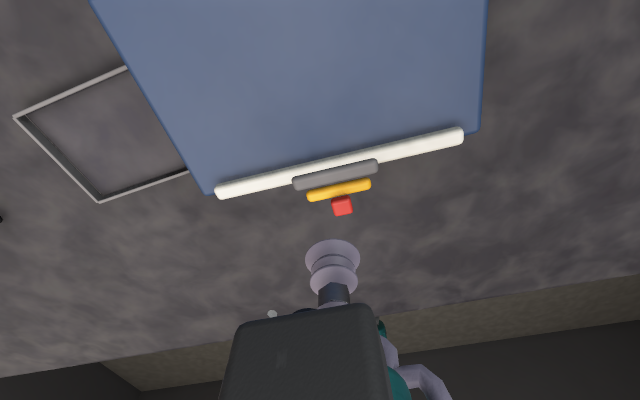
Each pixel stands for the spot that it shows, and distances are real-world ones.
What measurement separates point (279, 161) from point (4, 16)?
196mm

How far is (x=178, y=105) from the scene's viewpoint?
0.157 meters

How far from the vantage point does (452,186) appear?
10.42 inches

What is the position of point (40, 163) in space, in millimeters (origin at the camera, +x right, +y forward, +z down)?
(-232, 244, -30)

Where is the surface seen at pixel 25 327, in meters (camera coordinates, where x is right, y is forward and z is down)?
(-0.381, 0.380, 0.165)

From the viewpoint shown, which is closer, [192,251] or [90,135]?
[90,135]

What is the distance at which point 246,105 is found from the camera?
15.7cm

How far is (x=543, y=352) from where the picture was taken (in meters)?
1.711

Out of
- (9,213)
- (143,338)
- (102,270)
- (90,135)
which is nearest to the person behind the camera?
(90,135)

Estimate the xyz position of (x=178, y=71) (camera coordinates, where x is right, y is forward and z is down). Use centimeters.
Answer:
(-7.1, 14.7, -6.4)

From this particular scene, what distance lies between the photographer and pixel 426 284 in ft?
1.129

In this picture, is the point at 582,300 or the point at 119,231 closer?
the point at 119,231

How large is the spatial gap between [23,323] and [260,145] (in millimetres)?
442

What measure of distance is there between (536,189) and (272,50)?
0.858 feet

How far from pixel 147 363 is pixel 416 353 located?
1746 millimetres

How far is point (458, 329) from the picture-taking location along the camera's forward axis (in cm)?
174.8

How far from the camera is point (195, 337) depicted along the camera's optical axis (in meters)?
0.401

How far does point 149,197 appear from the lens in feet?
0.872

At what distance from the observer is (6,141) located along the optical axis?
9.15 inches

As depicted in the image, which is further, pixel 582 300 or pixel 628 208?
pixel 582 300

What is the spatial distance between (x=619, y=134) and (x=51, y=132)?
0.446 m

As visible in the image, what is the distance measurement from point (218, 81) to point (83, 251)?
27.1 cm

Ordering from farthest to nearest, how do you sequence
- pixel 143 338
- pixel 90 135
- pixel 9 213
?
pixel 143 338
pixel 9 213
pixel 90 135
